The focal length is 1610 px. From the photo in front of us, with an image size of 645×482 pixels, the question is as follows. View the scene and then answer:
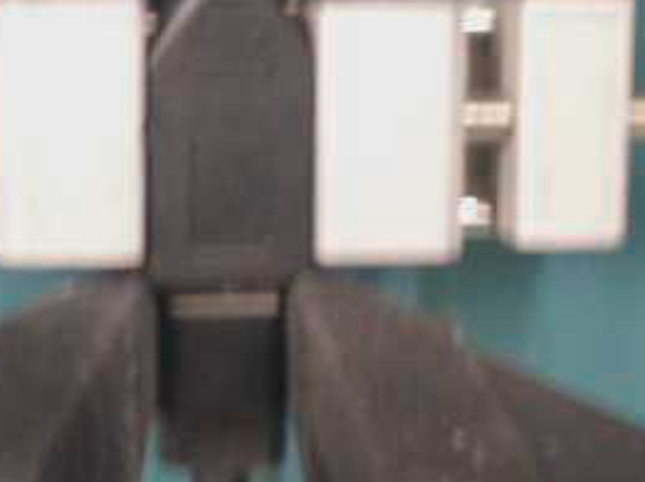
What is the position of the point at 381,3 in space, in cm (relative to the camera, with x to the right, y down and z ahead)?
(0.6, -2.4, 16.1)

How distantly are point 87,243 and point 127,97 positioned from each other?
15 mm

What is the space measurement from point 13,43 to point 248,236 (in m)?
0.030

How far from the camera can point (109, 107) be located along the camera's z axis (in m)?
0.158

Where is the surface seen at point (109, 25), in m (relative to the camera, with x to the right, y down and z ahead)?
(-0.021, -0.021, 0.158)

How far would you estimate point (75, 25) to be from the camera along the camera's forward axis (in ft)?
0.515

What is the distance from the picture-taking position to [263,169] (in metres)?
0.161

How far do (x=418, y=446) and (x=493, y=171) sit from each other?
0.073 m

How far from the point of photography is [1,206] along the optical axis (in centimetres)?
15.7

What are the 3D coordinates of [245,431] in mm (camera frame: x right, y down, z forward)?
(-8, 20, 166)

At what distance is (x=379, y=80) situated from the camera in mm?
163

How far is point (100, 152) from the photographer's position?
0.158 m

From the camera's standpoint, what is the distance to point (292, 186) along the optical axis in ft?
0.529

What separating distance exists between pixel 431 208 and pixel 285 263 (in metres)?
0.016

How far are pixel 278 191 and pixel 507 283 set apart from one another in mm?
35

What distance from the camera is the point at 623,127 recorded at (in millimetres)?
157

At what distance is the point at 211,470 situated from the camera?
6.61 inches
